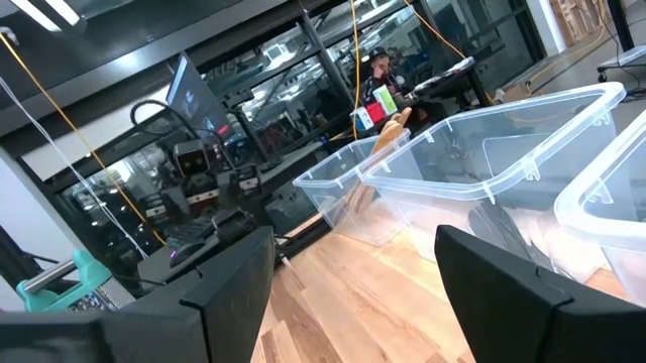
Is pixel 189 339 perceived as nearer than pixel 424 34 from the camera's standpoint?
Yes

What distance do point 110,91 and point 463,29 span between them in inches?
173.36

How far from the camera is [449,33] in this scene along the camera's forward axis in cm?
438.8

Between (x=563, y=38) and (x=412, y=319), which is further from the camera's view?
(x=563, y=38)

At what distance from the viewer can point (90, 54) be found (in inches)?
120.90

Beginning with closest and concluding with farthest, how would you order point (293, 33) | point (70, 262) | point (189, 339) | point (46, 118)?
point (189, 339), point (70, 262), point (46, 118), point (293, 33)

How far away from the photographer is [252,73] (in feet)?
12.391

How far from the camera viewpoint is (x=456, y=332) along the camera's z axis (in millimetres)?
336

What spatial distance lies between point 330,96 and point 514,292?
4.147 metres

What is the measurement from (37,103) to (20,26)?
664 mm

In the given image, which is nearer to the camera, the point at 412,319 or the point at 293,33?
the point at 412,319

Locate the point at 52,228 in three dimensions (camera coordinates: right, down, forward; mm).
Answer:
(-2452, 406, 2868)

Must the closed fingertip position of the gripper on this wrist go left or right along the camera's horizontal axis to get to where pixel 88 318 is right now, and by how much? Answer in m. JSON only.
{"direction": "left", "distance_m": 0.037}

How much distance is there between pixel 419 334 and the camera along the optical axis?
14.15 inches

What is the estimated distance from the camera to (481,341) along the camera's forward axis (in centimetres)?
8.2

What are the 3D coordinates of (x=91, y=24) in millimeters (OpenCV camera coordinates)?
(-2260, -1499, 3069)

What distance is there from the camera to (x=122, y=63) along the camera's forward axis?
3175 millimetres

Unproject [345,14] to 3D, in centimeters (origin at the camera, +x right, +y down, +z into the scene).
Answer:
(20.2, -209.8, 406.8)

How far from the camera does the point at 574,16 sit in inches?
185.47

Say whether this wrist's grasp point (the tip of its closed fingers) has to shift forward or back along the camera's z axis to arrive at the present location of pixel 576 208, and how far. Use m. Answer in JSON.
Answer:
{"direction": "forward", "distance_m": 0.066}

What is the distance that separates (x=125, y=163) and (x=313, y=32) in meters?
2.547

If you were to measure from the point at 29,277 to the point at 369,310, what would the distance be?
63.0 cm

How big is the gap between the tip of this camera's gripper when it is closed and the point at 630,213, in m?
0.206

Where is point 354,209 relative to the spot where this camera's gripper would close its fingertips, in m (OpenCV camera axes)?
(0.034, 0.028, 0.467)

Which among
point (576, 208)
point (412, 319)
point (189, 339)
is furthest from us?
point (412, 319)

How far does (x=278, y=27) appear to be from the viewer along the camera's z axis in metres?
3.833

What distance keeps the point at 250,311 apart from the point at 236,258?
1.5 cm
